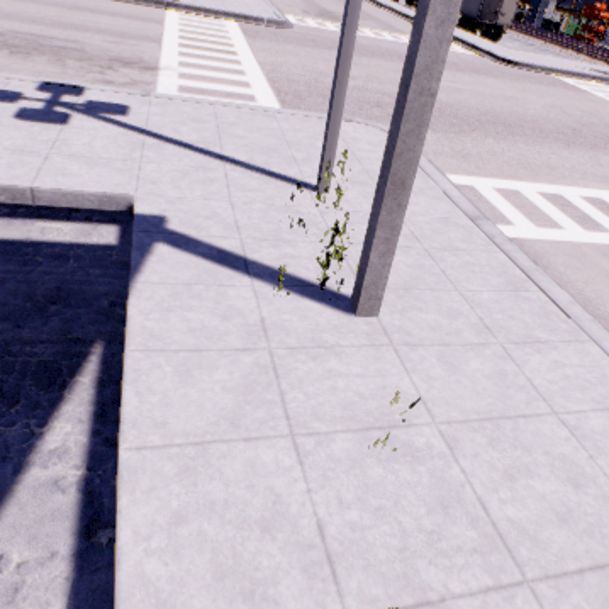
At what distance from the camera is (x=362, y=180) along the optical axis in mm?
9383

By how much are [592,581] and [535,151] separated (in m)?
12.9

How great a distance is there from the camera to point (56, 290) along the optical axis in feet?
21.1

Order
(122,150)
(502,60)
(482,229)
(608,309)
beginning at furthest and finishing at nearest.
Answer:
(502,60) > (122,150) > (482,229) > (608,309)

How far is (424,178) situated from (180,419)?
7352mm

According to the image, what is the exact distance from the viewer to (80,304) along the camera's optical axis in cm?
631

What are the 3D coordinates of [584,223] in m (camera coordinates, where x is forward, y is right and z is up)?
(10.16, 5.34, 1.53)

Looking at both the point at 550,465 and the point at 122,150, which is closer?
the point at 550,465

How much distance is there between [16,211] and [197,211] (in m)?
2.49

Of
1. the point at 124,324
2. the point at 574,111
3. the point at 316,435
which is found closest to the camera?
the point at 316,435

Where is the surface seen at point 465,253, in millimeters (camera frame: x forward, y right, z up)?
(7506, 2262, 690)

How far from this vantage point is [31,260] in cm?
683

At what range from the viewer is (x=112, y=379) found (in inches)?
215

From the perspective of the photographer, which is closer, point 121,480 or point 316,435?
point 121,480

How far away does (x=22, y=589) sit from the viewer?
3766 millimetres

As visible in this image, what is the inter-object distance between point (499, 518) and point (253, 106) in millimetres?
10592

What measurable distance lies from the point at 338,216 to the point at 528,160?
7737 mm

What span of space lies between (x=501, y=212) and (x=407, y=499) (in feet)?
24.4

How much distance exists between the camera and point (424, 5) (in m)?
4.30

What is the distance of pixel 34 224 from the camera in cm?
746

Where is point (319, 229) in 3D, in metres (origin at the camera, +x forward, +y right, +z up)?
(7.44, 0.23, 0.99)

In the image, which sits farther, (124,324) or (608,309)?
(608,309)

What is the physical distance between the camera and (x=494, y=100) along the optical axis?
19355 mm
